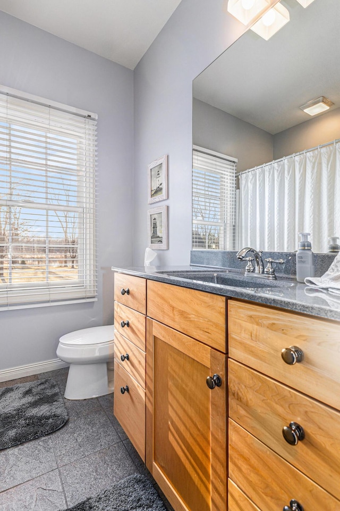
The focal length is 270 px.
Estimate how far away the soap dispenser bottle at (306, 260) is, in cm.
105.2
